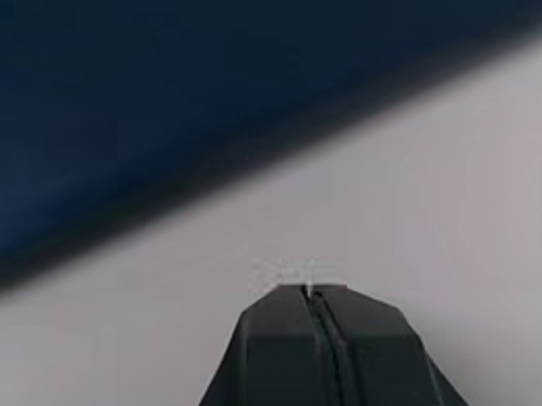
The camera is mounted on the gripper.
The estimated depth of pixel <134, 191> from the camera is 10.7 cm.
The estimated depth of pixel <440, 35> from the camera is 12.3 cm.
The estimated depth of pixel <290, 283> from the camera is 10.4 cm.
The estimated depth of pixel <241, 181> from the camera is 11.3 cm.
The estimated depth of pixel <333, 404> from the camera is 6.7 cm.
